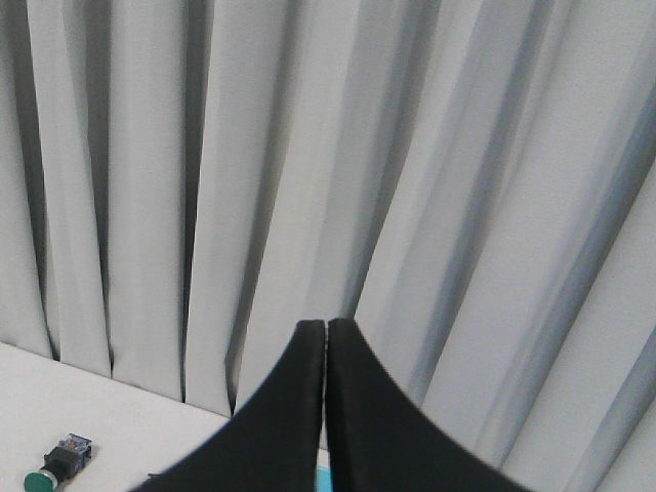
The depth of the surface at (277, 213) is 58.4 centimeters.
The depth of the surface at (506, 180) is 53.9 centimeters.
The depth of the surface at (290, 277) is 60.2 centimeters.
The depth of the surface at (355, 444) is 6.7 centimeters.
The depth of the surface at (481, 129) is 52.2 centimeters.
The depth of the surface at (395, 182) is 56.4 centimeters.
